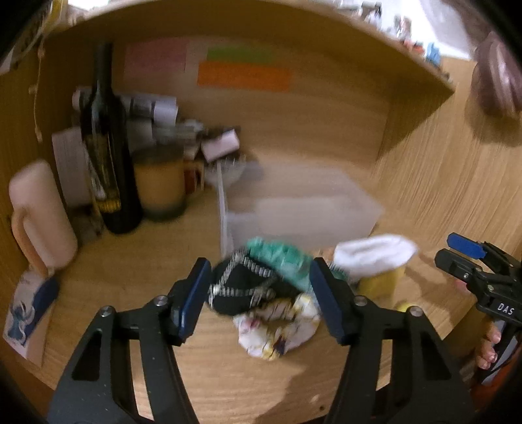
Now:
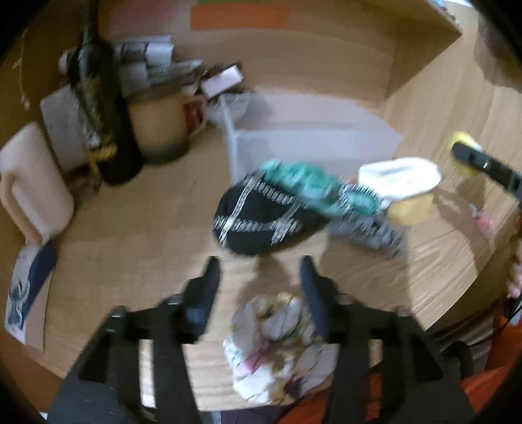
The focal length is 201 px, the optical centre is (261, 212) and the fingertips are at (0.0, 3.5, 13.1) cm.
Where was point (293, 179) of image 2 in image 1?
[272, 255]
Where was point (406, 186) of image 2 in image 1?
[375, 264]
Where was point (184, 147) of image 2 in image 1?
[182, 208]
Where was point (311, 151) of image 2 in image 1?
[296, 224]
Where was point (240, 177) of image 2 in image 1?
[228, 249]
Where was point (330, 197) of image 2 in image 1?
[303, 271]
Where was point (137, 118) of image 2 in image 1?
[141, 178]
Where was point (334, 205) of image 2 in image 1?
[306, 279]
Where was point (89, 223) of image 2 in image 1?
[91, 265]
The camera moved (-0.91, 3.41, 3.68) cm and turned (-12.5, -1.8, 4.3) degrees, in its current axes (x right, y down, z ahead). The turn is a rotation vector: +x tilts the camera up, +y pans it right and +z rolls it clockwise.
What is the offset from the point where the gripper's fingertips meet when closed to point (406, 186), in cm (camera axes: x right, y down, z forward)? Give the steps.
Match in image 1: (375, 264)
Lens distortion: too large to triangulate
Depth by eye ≈ 18.0 cm
Right of the camera ≈ 16.0 cm
Down from the camera ≈ -3.0 cm
Offset = (right, down, depth) - fingertips = (16.0, -3.0, 18.0) - (0.0, 3.5, 13.1) = (16.0, -6.5, 4.9) cm
Between the fingers? no
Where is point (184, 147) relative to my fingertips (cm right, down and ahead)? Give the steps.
Match in image 1: (182, 208)
Lens distortion: too large to triangulate
Depth by eye ≈ 29.1 cm
Right of the camera ≈ -12.3 cm
Down from the camera ≈ -10.4 cm
Offset = (right, down, depth) - fingertips = (-12.3, -10.4, 29.1) - (0.0, 3.5, 13.1) = (-12.3, -13.9, 16.0) cm
Between the fingers? no
